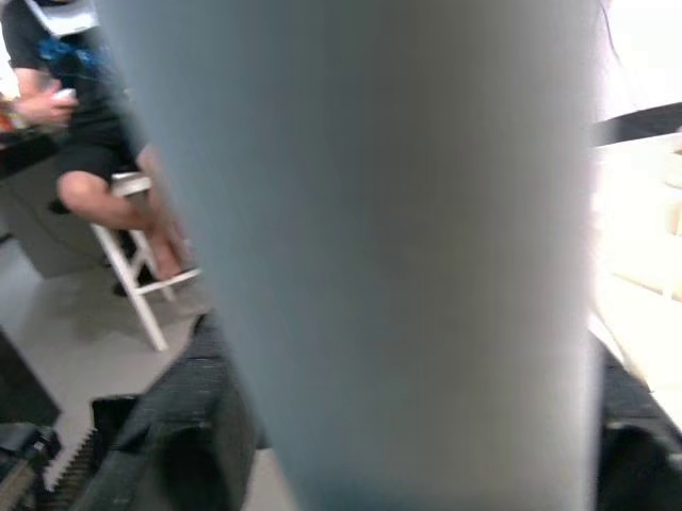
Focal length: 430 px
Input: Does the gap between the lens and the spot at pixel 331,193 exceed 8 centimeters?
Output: no
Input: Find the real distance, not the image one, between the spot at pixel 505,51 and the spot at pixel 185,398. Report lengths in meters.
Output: 0.06 meters
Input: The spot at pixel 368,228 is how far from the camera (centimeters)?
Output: 5 centimeters
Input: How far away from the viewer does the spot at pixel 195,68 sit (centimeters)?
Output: 4 centimeters
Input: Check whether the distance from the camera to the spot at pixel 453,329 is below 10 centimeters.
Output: yes
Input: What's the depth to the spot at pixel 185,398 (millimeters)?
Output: 64 millimeters
